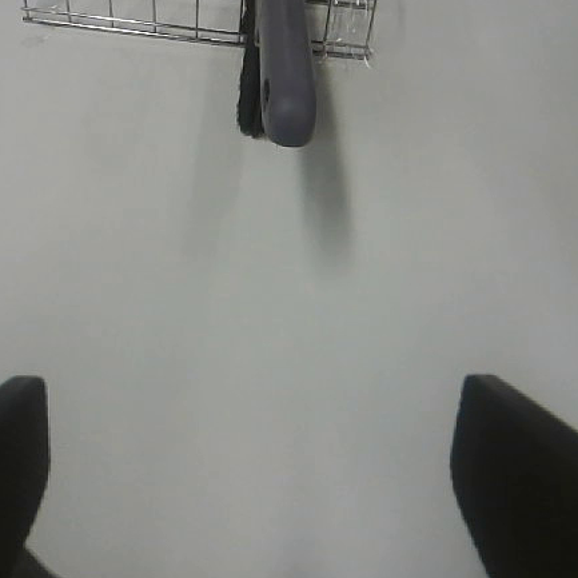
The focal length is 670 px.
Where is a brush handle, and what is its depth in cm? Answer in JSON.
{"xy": [287, 88], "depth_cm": 31.6}
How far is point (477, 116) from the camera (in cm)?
52.6
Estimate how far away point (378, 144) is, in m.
0.50
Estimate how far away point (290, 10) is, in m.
0.36
